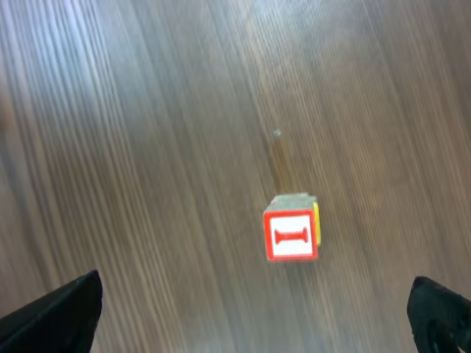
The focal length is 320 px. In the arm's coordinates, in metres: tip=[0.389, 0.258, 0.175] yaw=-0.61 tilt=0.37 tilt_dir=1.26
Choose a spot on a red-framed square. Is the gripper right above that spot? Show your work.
Red-framed square: pixel (279, 214)
Where the gripper would land: (273, 224)
Error right in the image ≈ 0.004 m
Error up in the image ≈ 0.006 m
Image right, in the arm's axes = (cos(yaw), sin(yaw)) = (cos(-0.61), sin(-0.61)) = (0.820, -0.573)
Image up, in the arm's axes = (-sin(yaw), cos(yaw)) = (0.573, 0.820)
Move = error right * image right + error up * image up = 0.004 * (0.820, -0.573) + 0.006 * (0.573, 0.820) = (0.007, 0.003) m
Target = tip + move = (0.389, 0.258) + (0.007, 0.003) = (0.396, 0.261) m
Length of the move = sqrt(0.007^2 + 0.003^2) = 0.008 m
Lined up (within 0.02 m)? 0.008 < 0.02, so yes
